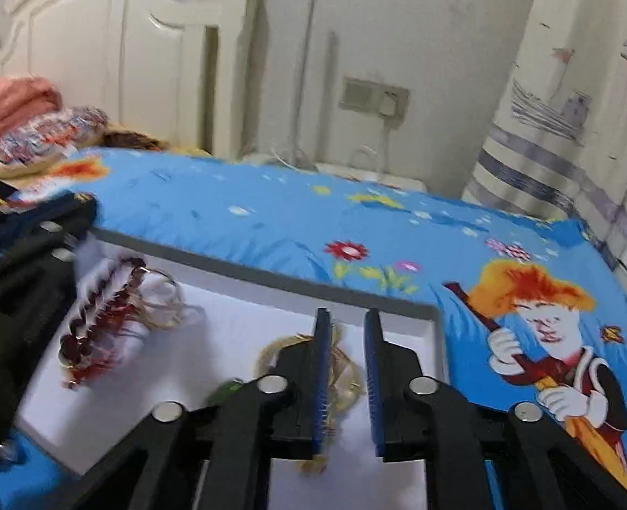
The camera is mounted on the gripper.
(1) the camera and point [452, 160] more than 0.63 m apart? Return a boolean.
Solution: true
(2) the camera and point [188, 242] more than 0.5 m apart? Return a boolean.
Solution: false
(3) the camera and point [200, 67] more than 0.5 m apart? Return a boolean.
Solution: true
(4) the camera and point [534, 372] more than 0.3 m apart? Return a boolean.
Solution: false
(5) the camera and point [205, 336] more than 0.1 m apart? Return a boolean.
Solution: true
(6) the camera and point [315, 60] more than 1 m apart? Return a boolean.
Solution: false
